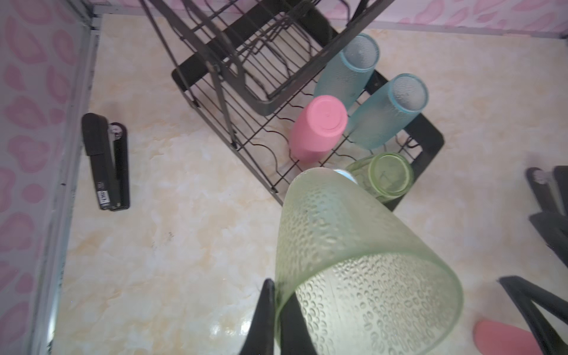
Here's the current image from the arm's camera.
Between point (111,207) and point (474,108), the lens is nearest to point (111,207).
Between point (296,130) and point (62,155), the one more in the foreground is point (296,130).
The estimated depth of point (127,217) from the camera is thirty-five centimetres.
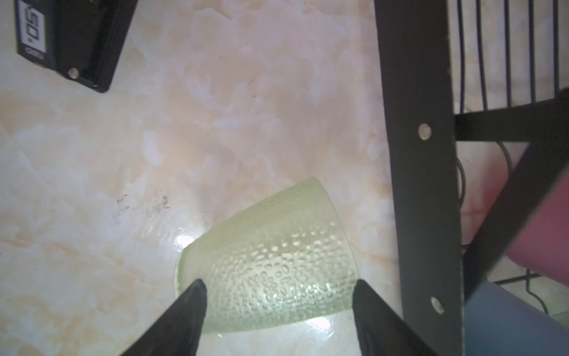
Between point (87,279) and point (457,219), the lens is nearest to point (457,219).
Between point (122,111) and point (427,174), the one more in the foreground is point (427,174).
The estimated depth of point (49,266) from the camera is sixteen centimetres.
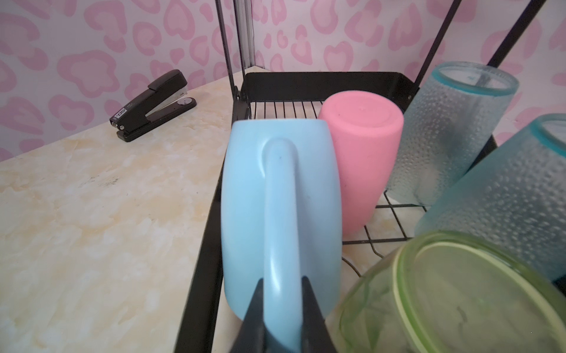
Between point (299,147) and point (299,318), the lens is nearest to point (299,318).
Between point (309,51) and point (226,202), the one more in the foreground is point (226,202).
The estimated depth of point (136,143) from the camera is thirty-three centimetres.
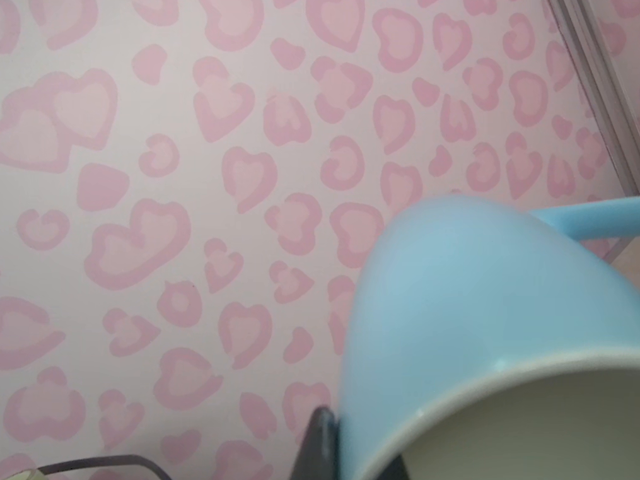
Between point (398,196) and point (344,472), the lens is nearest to point (344,472).
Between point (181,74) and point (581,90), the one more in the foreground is point (181,74).
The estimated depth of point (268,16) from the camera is forty-four centimetres.
